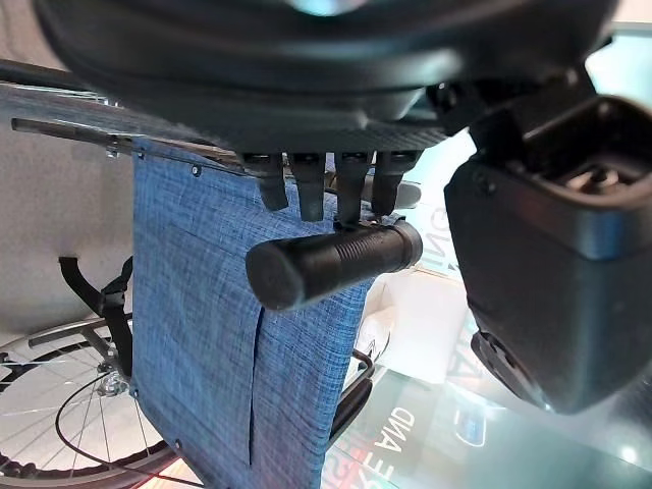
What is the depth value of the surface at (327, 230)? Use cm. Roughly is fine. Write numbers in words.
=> Thirty-two centimetres.
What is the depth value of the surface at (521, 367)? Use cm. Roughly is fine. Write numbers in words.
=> Eight centimetres.
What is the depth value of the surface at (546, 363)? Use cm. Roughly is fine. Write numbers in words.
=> Seven centimetres.
